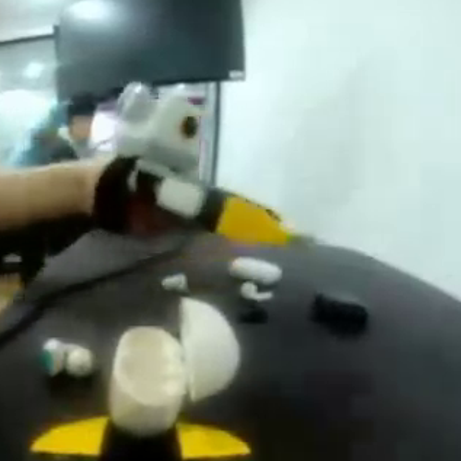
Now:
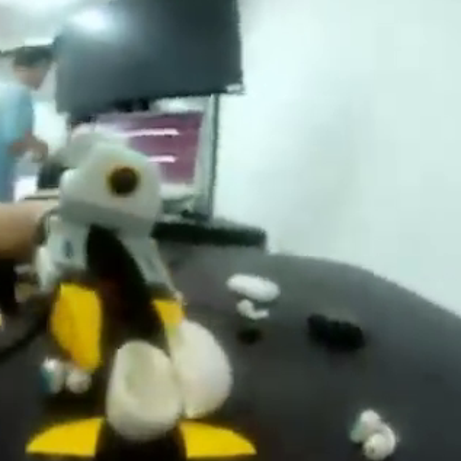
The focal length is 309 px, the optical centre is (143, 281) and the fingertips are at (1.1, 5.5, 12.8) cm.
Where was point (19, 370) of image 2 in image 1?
[19, 351]
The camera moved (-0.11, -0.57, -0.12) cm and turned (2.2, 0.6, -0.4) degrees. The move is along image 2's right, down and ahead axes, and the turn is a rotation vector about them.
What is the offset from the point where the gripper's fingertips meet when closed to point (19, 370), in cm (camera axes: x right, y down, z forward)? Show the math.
In image 1: (19, 351)
Lens distortion: too large to triangulate
Depth ≈ 17.8 cm
Right of the camera ≈ -7.8 cm
Down from the camera ≈ 5.6 cm
Offset = (right, down, depth) - fingertips = (-7.8, 5.6, 17.8) - (1.1, 5.5, 12.8) = (-8.9, 0.1, 5.0) cm
Would closing now pinch that exact spot? no
